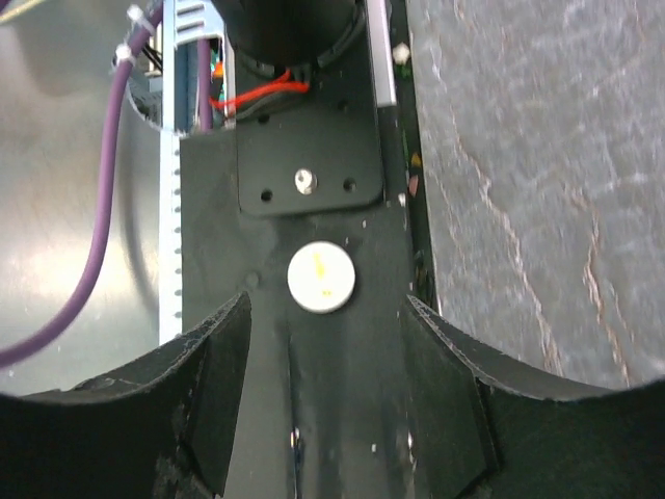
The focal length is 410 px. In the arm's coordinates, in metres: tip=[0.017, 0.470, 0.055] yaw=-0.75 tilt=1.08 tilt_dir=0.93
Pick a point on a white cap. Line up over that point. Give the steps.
White cap: at (322, 272)
Going straight down, the gripper lands at: (342, 312)
Gap right in the picture: about -0.009 m
Gap up in the picture: about 0.018 m
Picture right, in the arm's axes = (cos(yaw), sin(yaw)) = (cos(-0.75), sin(-0.75)) = (0.732, -0.682)
Picture up, in the arm's axes = (-sin(yaw), cos(yaw)) = (0.682, 0.732)
Move = gap right * picture right + gap up * picture up = -0.009 * (0.732, -0.682) + 0.018 * (0.682, 0.732) = (0.006, 0.019) m
Target = tip + move = (0.017, 0.470) + (0.006, 0.019) = (0.023, 0.489) m
Distance to move = sqrt(0.006^2 + 0.019^2) = 0.01992 m
Already lined up (within 0.02 m)? 0.01992 < 0.02, so yes
